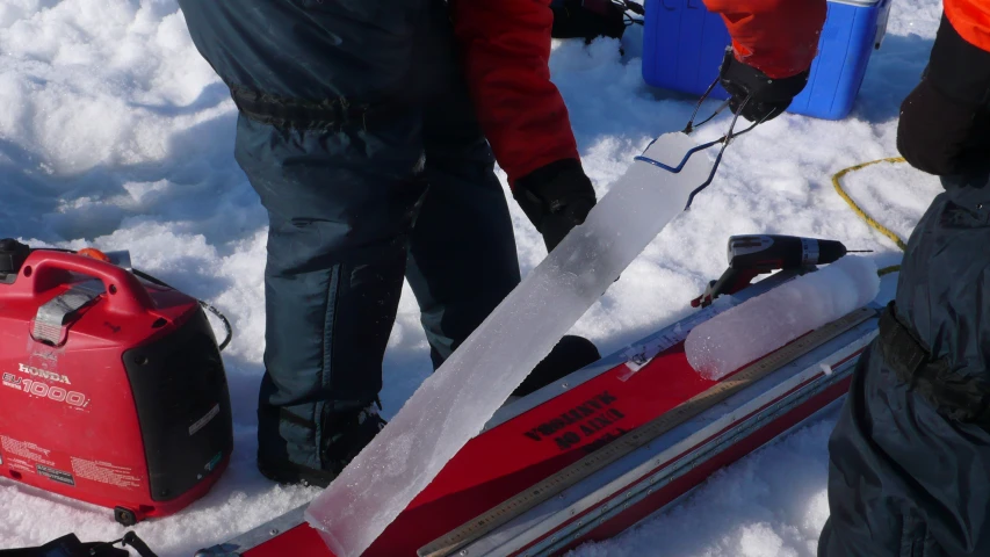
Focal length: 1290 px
Please compare point (878, 194) and the black glove at (555, 199) and say which is nearer to the camera.
the black glove at (555, 199)
Estimate the camera's range to the black boot at (332, 450). Measure in feet.
6.0 ft
Using depth, how far is the cordless power drill at (768, 260) from the black boot at (332, 450) in feet?
2.5 ft
How far is point (568, 178) to the black glove at (555, 199) in feet?
0.1 ft
What's the depth of the cordless power drill at (768, 260) in this frame in feet?
6.9 ft
What's the depth to point (296, 413) in feet?
5.9 ft
Depth to point (388, 136), please. Measure in feet.
5.4 ft
Checking: how far is point (568, 178) from my camera right now in feet?
5.7 ft
